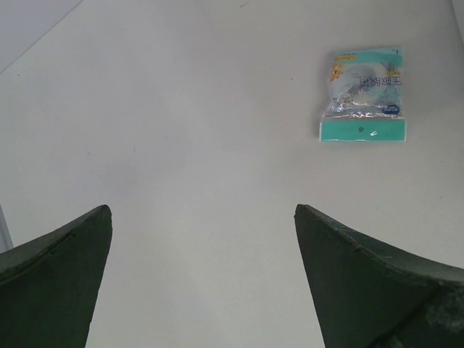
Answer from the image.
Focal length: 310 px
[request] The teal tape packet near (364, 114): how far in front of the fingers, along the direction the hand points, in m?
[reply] 0.156 m
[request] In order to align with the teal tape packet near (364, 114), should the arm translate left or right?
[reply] right
